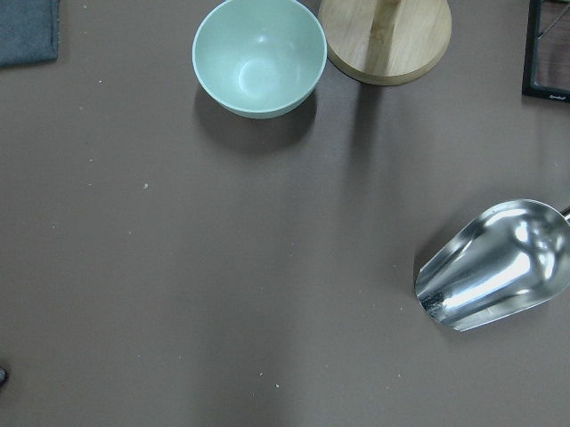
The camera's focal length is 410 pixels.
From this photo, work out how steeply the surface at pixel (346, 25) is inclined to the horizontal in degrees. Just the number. 1
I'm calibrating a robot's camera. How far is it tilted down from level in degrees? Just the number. 78
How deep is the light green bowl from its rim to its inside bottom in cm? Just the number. 5
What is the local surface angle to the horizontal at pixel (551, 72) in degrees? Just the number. 1
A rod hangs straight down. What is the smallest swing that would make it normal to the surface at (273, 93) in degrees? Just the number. 6
